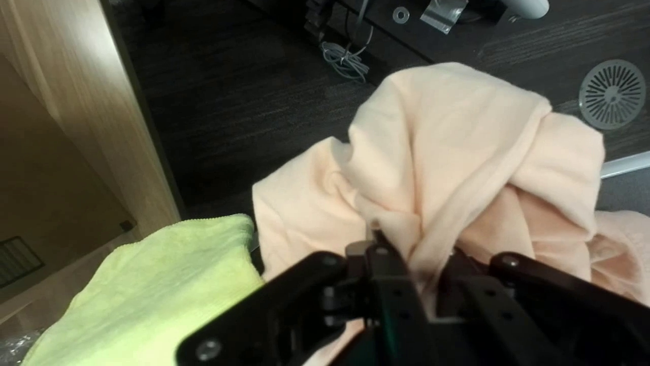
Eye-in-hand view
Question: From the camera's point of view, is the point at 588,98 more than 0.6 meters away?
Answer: Yes.

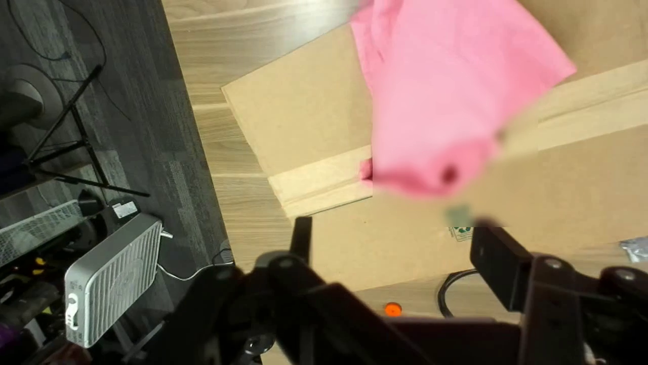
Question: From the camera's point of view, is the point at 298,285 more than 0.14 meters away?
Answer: No.

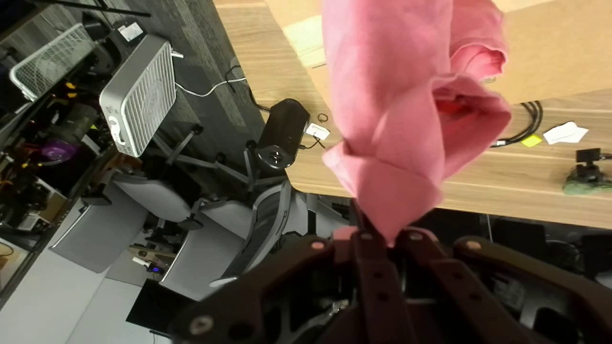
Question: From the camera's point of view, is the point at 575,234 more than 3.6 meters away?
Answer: No.

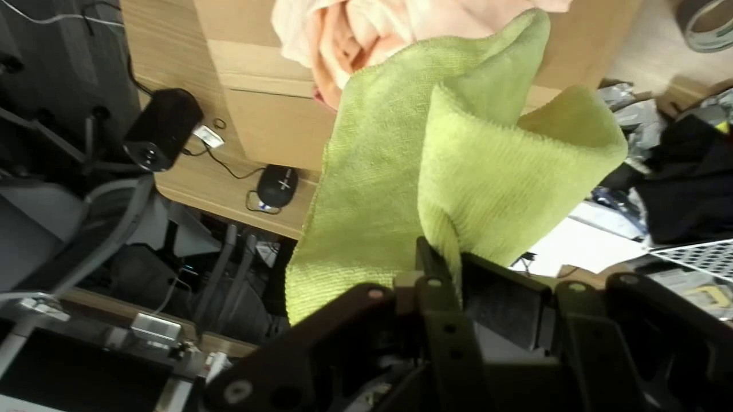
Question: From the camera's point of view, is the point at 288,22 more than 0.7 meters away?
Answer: No.

